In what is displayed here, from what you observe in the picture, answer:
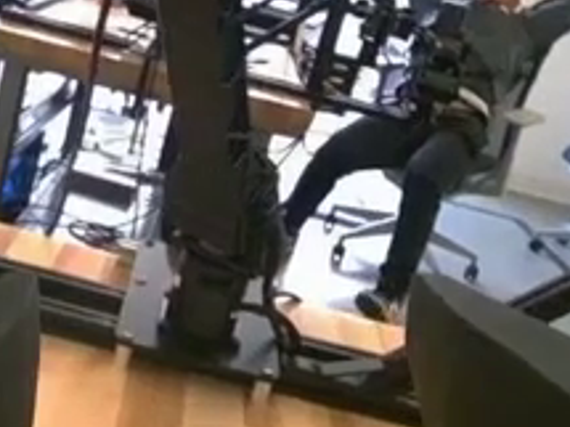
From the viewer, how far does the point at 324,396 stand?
0.672m

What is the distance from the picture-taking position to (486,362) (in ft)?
0.299

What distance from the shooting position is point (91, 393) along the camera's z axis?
0.585m

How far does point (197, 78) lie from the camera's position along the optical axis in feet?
1.704

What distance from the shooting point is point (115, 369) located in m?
0.625

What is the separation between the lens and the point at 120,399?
0.591 metres

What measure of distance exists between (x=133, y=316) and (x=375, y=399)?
0.193 meters

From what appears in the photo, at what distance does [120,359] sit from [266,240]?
0.142 meters

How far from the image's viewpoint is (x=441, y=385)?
10.1 cm

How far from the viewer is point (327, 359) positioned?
27.40 inches

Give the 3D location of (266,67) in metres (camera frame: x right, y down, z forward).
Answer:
(-0.052, -0.355, 2.088)

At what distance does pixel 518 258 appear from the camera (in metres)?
3.816

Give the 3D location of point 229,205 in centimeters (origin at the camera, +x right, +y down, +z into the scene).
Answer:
(-4.0, -0.6, 58.9)

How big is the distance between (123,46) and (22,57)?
22.7 centimetres

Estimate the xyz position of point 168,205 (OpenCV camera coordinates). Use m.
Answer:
(-0.084, -0.006, 0.607)
